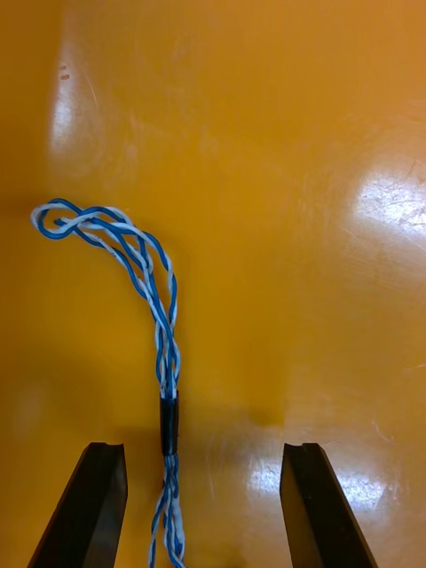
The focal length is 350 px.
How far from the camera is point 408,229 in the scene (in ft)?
0.328

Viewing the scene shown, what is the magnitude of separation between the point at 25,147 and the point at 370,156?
0.091 m

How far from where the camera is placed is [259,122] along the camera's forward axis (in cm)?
9.0

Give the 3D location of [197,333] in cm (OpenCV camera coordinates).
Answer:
(-0.2, 1.5, 10.4)

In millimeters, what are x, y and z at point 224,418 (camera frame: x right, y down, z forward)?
(6, 43, 112)

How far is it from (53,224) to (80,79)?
0.036 metres

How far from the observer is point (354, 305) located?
10.5cm

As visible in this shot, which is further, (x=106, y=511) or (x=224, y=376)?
(x=224, y=376)

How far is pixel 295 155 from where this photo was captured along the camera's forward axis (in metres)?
0.093

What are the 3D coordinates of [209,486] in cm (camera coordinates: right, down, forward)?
(0.1, 6.9, 11.9)

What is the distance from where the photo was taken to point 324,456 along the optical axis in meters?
0.094

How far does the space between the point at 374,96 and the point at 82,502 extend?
0.124m

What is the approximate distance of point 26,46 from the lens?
8.2 cm

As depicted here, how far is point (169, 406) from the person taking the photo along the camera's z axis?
0.339 feet

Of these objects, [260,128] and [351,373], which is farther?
[351,373]

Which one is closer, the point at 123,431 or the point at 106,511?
the point at 106,511

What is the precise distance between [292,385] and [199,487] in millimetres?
48

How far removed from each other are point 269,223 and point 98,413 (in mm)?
77

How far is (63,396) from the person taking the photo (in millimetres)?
106

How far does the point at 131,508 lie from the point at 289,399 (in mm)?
66

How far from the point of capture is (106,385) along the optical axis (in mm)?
106
